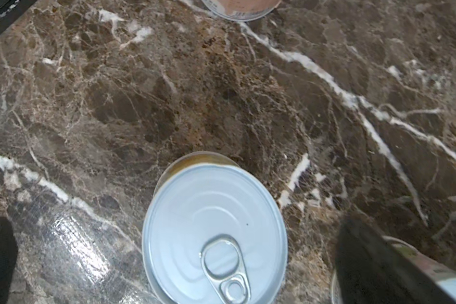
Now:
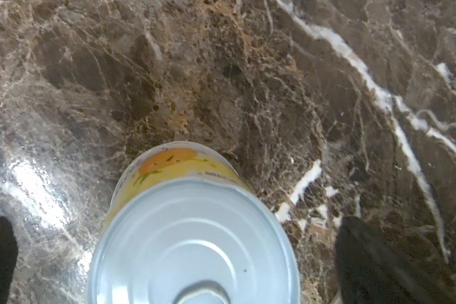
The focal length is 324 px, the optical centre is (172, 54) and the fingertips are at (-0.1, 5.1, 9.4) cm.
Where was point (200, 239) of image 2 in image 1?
[214, 205]
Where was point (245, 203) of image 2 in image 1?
[241, 177]
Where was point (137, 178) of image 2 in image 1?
[167, 177]
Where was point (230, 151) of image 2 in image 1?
[236, 154]
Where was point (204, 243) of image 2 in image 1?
[217, 207]
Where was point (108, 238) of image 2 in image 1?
[151, 210]
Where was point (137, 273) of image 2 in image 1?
[173, 234]
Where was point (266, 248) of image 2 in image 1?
[259, 207]
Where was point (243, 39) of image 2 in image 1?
[235, 69]
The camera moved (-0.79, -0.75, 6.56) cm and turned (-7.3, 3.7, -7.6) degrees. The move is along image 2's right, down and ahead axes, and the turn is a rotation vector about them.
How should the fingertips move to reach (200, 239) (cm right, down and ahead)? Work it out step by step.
Same point in image 1: (214, 205)
Lens distortion: small
Without the rotation = (214, 205) rotated by (7.3, -3.7, 7.6) degrees = (175, 159)
Parallax in y = 159 − 239 = -80 px
Pixels from centre = 159 − 54 = 105 px
Depth = (focal length × move down − pixels from centre × move ahead) ÷ parallax = (324 × (-0.75) − 105 × 6.56) ÷ (-80) = (-243 − 688.8) ÷ (-80) = -931.8 ÷ (-80) = 11.6 cm
Right of the camera ≈ 1.0 cm
Down from the camera ≈ 6.1 cm
Offset = (right, down, depth) − fingertips = (1.0, 6.1, 11.6) − (-0.1, 5.1, 9.4) = (1.1, 1.0, 2.2) cm
Between the fingers? no
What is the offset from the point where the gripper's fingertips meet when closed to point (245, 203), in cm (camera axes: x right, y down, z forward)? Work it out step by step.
Same point in image 1: (241, 177)
Lens distortion: small
Without the rotation = (241, 177) rotated by (7.3, -3.7, 7.6) degrees = (204, 137)
Parallax in y = 137 − 203 = -66 px
Pixels from centre = 137 − 54 = 83 px
Depth = (focal length × move down − pixels from centre × move ahead) ÷ parallax = (324 × (-0.75) − 83 × 6.56) ÷ (-66) = (-243 − 544.48) ÷ (-66) = -787.48 ÷ (-66) = 11.9 cm
Right of the camera ≈ 2.7 cm
Down from the camera ≈ 5.1 cm
Offset = (right, down, depth) − fingertips = (2.7, 5.1, 11.9) − (-0.1, 5.1, 9.4) = (2.8, 0.0, 2.5) cm
Between the fingers? no
